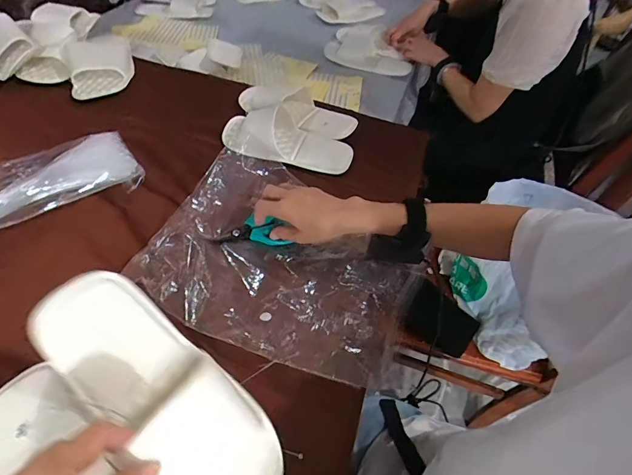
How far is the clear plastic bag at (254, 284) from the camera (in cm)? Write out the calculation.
Edges: (166, 221), (386, 387)
True size ≈ 36.2 cm
Size in the image = √((386 − 166)² + (387 − 221)²) = 276 px
Focal length ≈ 380 px
Depth = focal length × true size ÷ size in the image = 380 × 36.2 ÷ 276 = 49.8 cm
